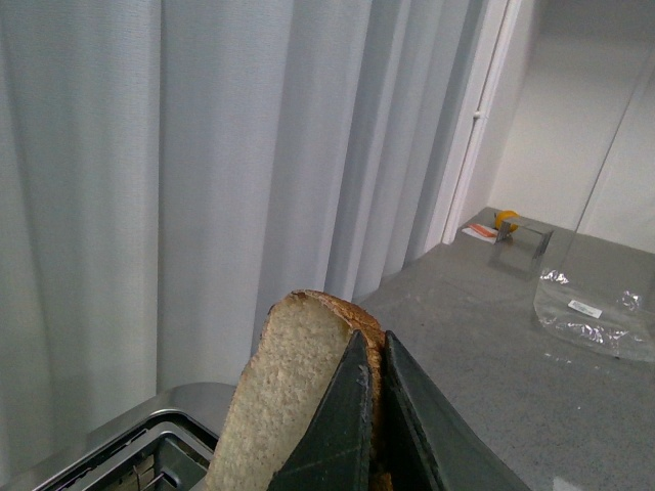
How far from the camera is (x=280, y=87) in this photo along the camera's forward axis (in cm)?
38.2

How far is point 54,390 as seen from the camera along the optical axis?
38.1 cm

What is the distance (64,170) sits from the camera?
0.30 m

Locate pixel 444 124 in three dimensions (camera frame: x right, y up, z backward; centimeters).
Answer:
(23.7, 25.6, -82.5)

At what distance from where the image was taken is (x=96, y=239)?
0.32 metres

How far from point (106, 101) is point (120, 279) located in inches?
5.37

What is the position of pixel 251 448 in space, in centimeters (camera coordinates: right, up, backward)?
(-2.2, -5.7, -11.6)

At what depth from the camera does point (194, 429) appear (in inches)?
9.87

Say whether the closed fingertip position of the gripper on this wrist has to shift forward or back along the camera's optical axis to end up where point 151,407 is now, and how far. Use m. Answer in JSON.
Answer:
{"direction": "forward", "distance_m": 0.164}

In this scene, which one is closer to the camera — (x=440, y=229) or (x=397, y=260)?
(x=397, y=260)

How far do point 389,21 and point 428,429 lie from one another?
1.784 ft

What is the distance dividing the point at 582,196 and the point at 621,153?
0.15 m

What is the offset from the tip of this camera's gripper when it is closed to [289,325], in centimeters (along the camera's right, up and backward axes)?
(-1.9, 0.1, -1.7)

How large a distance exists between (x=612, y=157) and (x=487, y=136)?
1.514 ft

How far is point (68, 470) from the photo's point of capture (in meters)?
0.21

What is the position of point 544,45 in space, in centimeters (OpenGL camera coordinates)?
(64.3, 60.8, -119.6)

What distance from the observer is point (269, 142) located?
400 millimetres

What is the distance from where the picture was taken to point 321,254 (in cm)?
57.0

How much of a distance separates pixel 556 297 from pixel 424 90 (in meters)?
0.51

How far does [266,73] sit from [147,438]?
12.06 inches

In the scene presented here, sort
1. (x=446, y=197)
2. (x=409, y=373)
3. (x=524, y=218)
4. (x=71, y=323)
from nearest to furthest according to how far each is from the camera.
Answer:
(x=409, y=373) < (x=71, y=323) < (x=446, y=197) < (x=524, y=218)

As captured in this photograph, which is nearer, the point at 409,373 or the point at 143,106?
the point at 409,373

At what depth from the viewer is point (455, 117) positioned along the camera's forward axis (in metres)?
0.82

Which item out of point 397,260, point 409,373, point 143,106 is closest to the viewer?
point 409,373

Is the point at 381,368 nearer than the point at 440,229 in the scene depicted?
Yes

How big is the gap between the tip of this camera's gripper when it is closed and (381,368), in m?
0.02

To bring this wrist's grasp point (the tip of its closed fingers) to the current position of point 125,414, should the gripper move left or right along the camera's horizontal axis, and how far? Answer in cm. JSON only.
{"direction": "left", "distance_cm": 13.8}
